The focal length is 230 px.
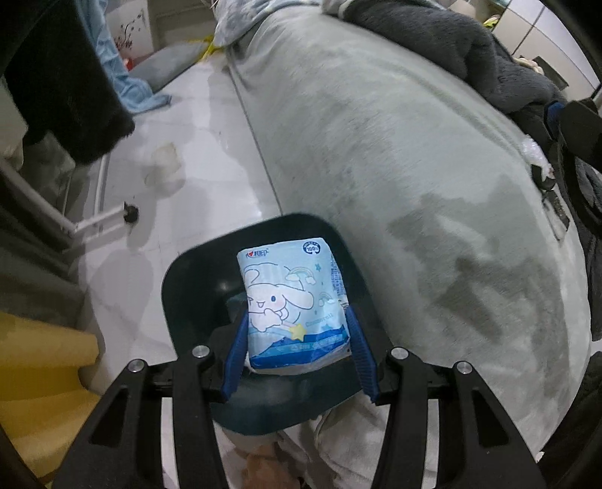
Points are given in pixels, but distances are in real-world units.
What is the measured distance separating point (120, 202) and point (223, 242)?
534mm

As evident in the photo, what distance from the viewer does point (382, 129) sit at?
184 millimetres

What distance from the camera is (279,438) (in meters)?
0.385

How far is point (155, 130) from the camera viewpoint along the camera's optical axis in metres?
0.630

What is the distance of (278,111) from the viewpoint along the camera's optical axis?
364 mm

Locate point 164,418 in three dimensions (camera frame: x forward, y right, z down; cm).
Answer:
(37.1, -32.1, 40.6)

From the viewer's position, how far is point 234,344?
0.273 ft

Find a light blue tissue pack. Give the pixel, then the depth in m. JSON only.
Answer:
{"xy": [291, 304], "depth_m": 0.109}

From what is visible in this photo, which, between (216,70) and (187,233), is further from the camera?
(216,70)

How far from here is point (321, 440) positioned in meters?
0.273

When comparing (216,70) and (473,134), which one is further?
(216,70)

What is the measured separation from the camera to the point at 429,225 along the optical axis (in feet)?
0.526

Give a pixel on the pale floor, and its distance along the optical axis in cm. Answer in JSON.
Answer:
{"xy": [180, 124], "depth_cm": 65.3}

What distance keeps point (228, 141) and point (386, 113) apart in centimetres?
59.6

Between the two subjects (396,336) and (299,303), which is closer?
(299,303)

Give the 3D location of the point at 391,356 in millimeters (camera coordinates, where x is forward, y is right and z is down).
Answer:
(73, 34, 39)

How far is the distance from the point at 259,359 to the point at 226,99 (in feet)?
3.035

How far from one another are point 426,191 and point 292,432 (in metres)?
0.556

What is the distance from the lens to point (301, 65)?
263mm

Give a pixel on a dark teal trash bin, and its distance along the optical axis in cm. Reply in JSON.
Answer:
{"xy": [187, 278], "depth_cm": 25.3}
